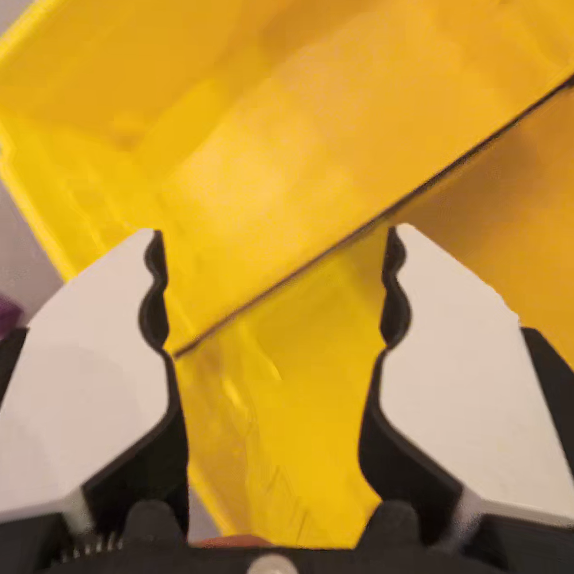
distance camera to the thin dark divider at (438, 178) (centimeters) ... 21
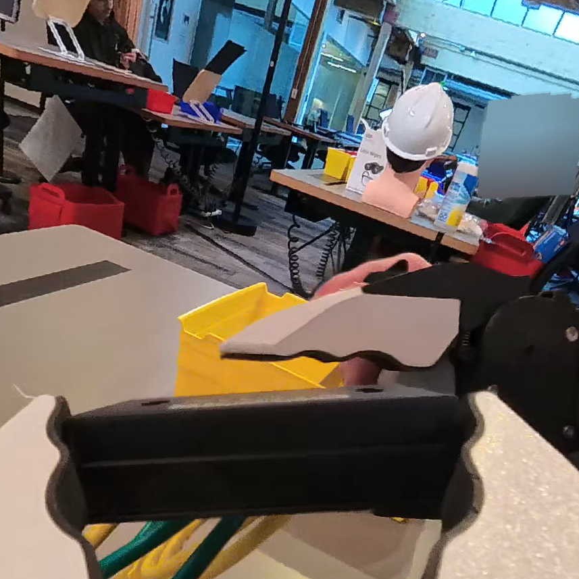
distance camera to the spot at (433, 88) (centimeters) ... 189
